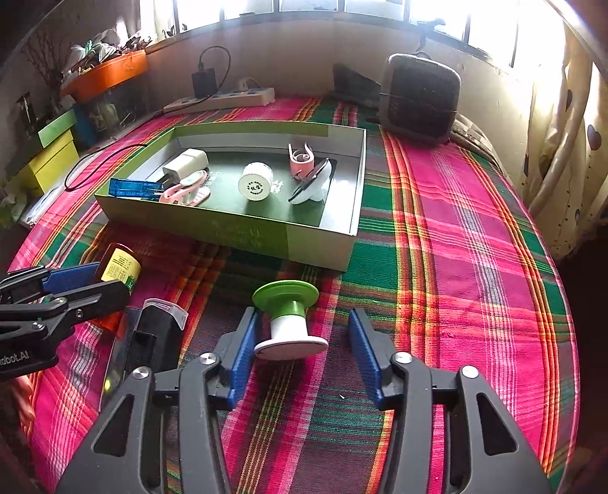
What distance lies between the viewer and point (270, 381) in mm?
107

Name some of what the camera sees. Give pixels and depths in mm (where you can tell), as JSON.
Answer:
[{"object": "clear cover", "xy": [167, 308]}, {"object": "green-and-white spool", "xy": [289, 323], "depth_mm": 101}, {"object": "dark grey appliance", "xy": [418, 95], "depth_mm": 242}]

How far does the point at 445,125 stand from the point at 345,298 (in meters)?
0.309

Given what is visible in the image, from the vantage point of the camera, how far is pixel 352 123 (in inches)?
12.77

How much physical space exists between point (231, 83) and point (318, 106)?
0.249 m

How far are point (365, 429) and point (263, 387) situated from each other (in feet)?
0.186

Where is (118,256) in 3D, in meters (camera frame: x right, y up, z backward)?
(-0.122, -0.001, -0.120)

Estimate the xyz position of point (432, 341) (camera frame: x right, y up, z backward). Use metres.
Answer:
(0.077, -0.051, -0.117)

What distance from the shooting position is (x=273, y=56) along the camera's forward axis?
0.380m

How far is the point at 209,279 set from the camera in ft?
0.474

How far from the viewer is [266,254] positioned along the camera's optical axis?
15.4 cm

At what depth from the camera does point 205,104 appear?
0.390m

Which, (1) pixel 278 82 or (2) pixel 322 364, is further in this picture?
(1) pixel 278 82

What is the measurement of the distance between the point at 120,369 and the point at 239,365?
8.8 cm

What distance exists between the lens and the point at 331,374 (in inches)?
4.30

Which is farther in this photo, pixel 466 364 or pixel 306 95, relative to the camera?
pixel 306 95

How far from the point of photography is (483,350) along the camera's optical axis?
10.9 cm

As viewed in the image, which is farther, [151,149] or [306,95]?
[306,95]
